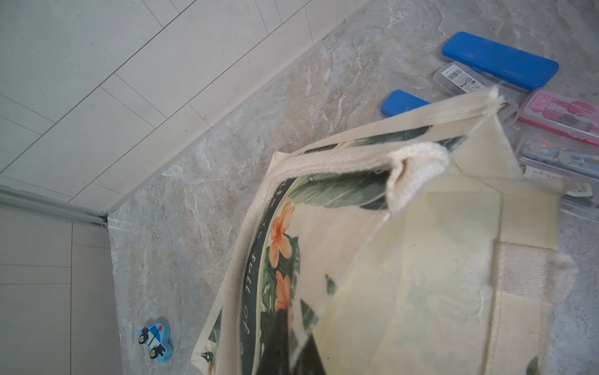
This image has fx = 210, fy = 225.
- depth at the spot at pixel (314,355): 2.6 inches
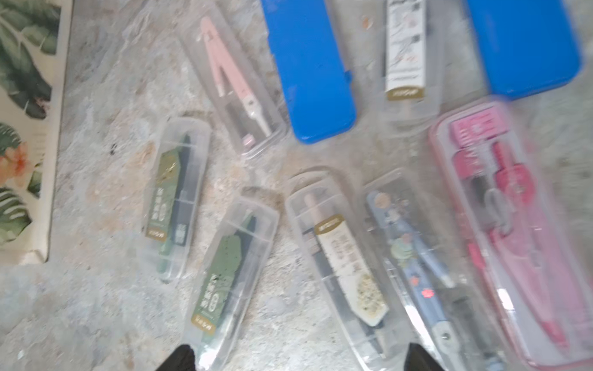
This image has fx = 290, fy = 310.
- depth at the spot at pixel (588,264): 6.9 inches
